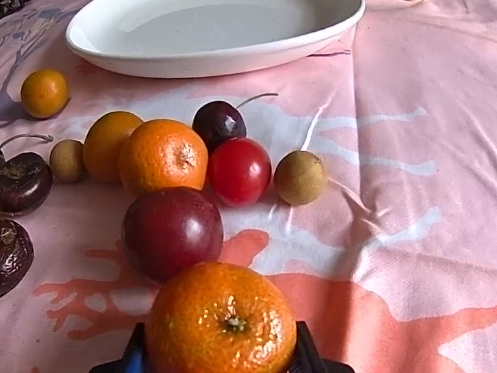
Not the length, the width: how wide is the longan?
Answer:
I'd estimate 2.3 cm.
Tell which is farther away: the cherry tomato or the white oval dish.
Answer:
My answer is the white oval dish.
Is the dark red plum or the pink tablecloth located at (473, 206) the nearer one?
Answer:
The dark red plum, I think.
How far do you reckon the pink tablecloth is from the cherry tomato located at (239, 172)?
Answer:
Close to 11.9 cm.
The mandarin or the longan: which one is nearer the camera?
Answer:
The mandarin, by the look of it.
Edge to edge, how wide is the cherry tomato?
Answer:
My estimate is 2.8 cm.
